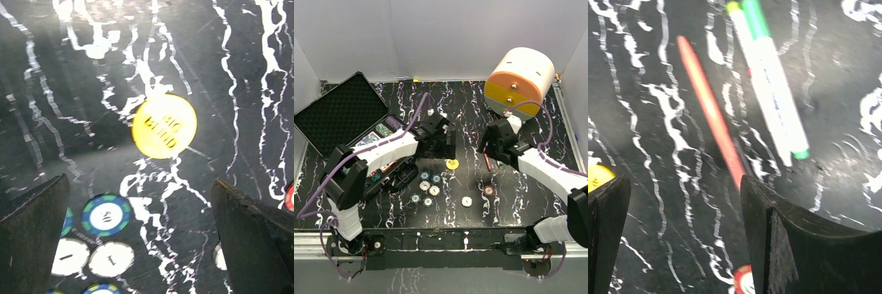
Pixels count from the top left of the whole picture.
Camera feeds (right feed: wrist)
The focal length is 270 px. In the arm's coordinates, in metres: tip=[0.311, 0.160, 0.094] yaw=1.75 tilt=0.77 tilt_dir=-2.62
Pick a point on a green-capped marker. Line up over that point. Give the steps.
Green-capped marker: pixel (768, 93)
Going straight down, the gripper lands at: (716, 155)
Offset right in the picture ≈ 0.042 m
Offset up in the picture ≈ 0.050 m
Picture right, in the arm's axes = (cos(yaw), sin(yaw)) = (cos(1.75), sin(1.75)) = (-0.178, 0.984)
Picture up, in the arm's axes = (-sin(yaw), cos(yaw)) = (-0.984, -0.178)
Move = offset right × picture right + offset up × picture up = 0.042 × (-0.178, 0.984) + 0.050 × (-0.984, -0.178) = (-0.057, 0.032) m
New position = tip + move = (0.311, 0.160) + (-0.057, 0.032) = (0.254, 0.192) m
Distance to move = √((-0.057)² + 0.032²) = 0.065 m
Lined up already (within 0.02 m)? 0.065 ≥ 0.02, so no
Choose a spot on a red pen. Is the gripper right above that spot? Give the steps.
Red pen: pixel (710, 113)
Going straight down, the gripper lands at: (716, 155)
Offset right in the picture ≈ -0.003 m
Offset up in the picture ≈ 0.035 m
Picture right, in the arm's axes = (cos(yaw), sin(yaw)) = (cos(1.75), sin(1.75)) = (-0.178, 0.984)
Picture up, in the arm's axes = (-sin(yaw), cos(yaw)) = (-0.984, -0.178)
Move = offset right × picture right + offset up × picture up = -0.003 × (-0.178, 0.984) + 0.035 × (-0.984, -0.178) = (-0.034, -0.009) m
New position = tip + move = (0.311, 0.160) + (-0.034, -0.009) = (0.277, 0.151) m
Distance to move = √((-0.034)² + (-0.009)²) = 0.035 m
Lined up (within 0.02 m)? 0.035 ≥ 0.02, so no
